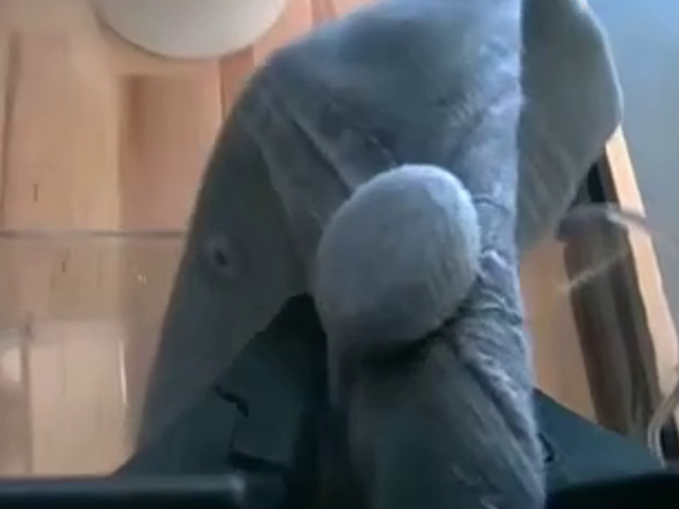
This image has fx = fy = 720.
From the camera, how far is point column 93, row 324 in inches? about 10.6 inches
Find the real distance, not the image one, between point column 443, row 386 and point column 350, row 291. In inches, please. about 0.6 inches
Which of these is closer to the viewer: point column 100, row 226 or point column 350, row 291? point column 350, row 291
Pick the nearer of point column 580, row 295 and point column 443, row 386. point column 443, row 386
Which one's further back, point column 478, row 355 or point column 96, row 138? point column 96, row 138
